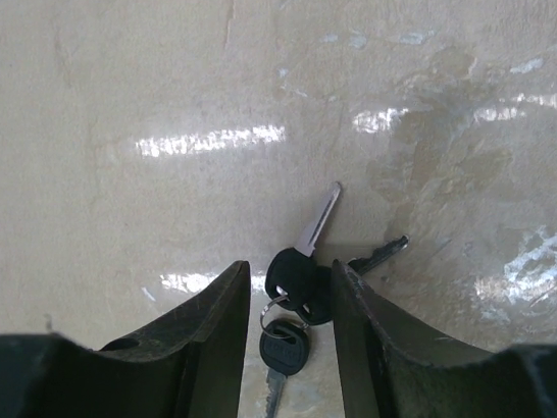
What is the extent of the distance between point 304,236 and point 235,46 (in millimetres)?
80

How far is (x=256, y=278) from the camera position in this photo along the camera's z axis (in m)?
0.175

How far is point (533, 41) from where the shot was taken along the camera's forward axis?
0.126 m

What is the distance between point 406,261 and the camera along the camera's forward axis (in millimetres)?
152

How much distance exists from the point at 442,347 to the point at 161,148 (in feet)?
0.480

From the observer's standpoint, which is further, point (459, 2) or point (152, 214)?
point (152, 214)

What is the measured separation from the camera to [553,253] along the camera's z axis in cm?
13.4

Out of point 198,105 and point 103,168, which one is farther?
point 103,168

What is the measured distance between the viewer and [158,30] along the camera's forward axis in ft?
0.559

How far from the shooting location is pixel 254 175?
0.167 meters

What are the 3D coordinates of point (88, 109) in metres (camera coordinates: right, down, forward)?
(-0.088, -0.046, 0.190)

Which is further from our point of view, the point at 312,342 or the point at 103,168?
the point at 103,168

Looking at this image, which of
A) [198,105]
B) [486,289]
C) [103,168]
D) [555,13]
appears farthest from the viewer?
[103,168]

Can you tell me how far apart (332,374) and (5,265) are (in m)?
0.191

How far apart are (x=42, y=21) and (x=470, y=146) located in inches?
7.66

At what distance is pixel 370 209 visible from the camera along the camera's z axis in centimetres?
15.3

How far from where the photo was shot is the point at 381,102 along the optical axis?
0.145m

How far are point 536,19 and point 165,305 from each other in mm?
187

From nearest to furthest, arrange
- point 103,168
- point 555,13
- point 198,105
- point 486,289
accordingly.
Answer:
point 555,13 → point 486,289 → point 198,105 → point 103,168

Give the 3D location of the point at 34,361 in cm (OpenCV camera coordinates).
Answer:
(-2.0, 1.3, 3.3)

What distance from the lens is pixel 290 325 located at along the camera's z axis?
17.0cm

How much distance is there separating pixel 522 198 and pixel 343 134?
0.219ft

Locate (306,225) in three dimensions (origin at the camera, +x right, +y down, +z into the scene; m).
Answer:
(0.011, 0.007, 0.163)
